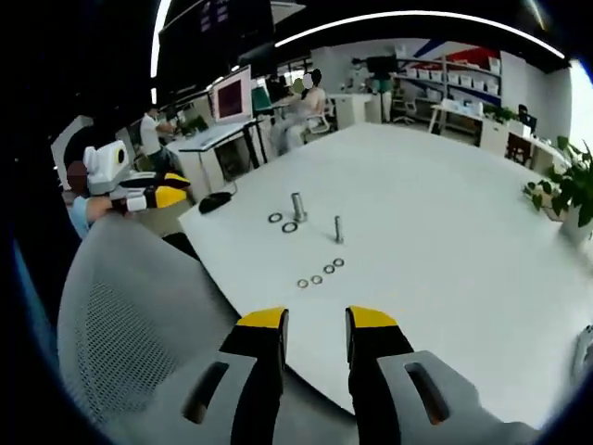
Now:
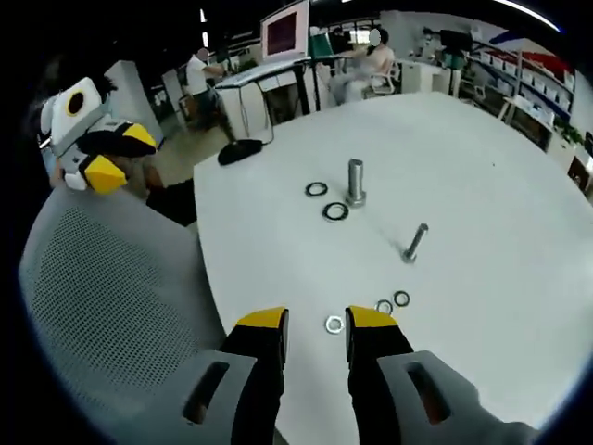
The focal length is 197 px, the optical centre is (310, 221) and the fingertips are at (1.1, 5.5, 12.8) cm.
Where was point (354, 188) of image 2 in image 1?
[298, 211]
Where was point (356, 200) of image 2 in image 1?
[301, 218]
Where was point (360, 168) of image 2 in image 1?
[299, 196]
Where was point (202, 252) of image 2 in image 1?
[206, 274]
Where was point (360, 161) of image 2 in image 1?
[298, 192]
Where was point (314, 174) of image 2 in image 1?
[272, 209]
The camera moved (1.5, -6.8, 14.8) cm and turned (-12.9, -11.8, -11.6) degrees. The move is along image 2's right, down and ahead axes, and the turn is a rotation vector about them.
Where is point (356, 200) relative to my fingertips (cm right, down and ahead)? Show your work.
In image 1: (301, 218)
Lens distortion: small
Without the rotation = (301, 218) rotated by (12.9, 11.8, 11.6) degrees = (348, 175)
Shift in y = 175 - 200 = -25 px
Pixels from centre = 175 - 221 = -46 px
Depth = (focal length · move down - pixels from centre · move ahead) / shift = (197 · (-6.8) - (-46) · 14.8) / (-25) = (-1339.6 - (-680.8)) / (-25) = -658.8 / (-25) = 26.4 cm
Right of the camera ≈ 6.3 cm
Down from the camera ≈ -2.9 cm
Offset = (right, down, depth) - fingertips = (6.3, -2.9, 26.4) - (1.1, 5.5, 12.8) = (5.2, -8.4, 13.6) cm
Would the fingertips close on that exact spot? no
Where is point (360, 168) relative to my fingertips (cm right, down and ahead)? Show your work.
In image 1: (299, 196)
Lens distortion: too large to triangulate
Estimated depth ≈ 22.5 cm
Right of the camera ≈ 6.1 cm
Down from the camera ≈ -6.4 cm
Offset = (right, down, depth) - fingertips = (6.1, -6.4, 22.5) - (1.1, 5.5, 12.8) = (5.0, -11.9, 9.7) cm
Would the fingertips close on that exact spot? no
